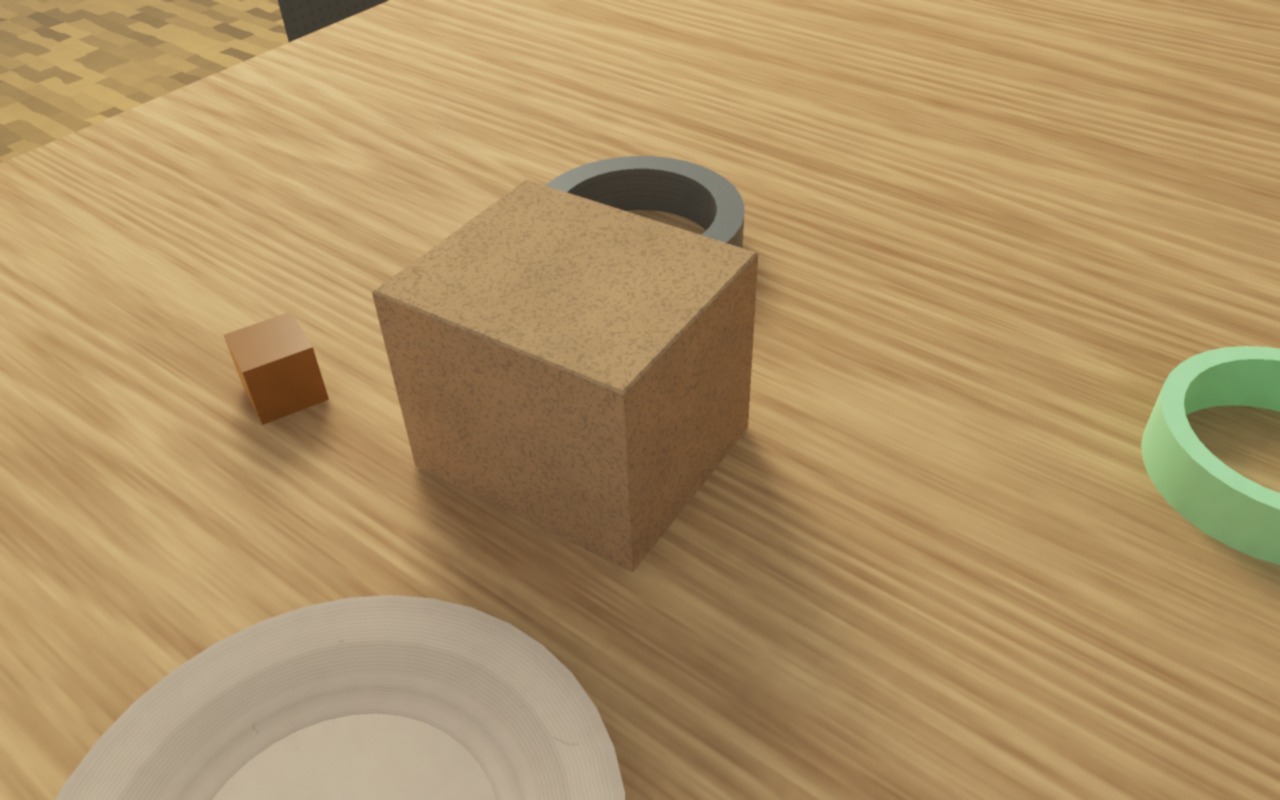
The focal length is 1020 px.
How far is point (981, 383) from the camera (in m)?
0.419
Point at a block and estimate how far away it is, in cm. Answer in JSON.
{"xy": [277, 367], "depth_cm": 40.1}
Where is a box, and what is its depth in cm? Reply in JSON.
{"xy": [574, 364], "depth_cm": 30.5}
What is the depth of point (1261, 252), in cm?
48.3
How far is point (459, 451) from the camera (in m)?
0.367
